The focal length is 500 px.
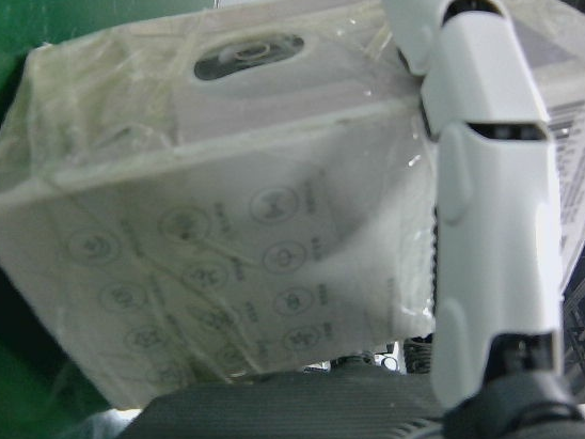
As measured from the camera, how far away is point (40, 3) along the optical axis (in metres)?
0.17

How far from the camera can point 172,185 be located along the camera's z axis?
102 millimetres

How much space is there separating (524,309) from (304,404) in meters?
0.05

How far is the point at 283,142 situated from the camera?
102mm

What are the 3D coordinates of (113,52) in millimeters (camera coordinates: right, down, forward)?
(-49, -45, 136)

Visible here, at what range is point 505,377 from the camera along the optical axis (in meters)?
0.07

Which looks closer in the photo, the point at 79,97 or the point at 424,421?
the point at 424,421

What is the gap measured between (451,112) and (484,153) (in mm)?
11

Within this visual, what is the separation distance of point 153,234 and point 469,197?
0.217 feet

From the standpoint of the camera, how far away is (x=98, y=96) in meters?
0.12

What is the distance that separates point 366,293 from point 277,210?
1.59 inches

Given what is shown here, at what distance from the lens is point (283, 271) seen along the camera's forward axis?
0.12m

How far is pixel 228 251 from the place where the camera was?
0.12 meters

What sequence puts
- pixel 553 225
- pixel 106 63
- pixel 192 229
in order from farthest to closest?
pixel 106 63, pixel 192 229, pixel 553 225

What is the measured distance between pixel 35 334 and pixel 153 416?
0.171 feet

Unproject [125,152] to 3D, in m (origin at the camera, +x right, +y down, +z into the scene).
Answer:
(-0.034, -0.014, 0.101)

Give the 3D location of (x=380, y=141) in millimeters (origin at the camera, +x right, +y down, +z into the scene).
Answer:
(19, -16, 105)

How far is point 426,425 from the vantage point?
8.9cm

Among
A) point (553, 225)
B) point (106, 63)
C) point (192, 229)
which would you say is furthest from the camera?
point (106, 63)

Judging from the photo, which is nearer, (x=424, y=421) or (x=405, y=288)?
(x=424, y=421)

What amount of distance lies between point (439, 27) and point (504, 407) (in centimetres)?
7.0

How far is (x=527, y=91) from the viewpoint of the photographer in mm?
88

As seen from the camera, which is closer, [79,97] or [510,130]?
[510,130]
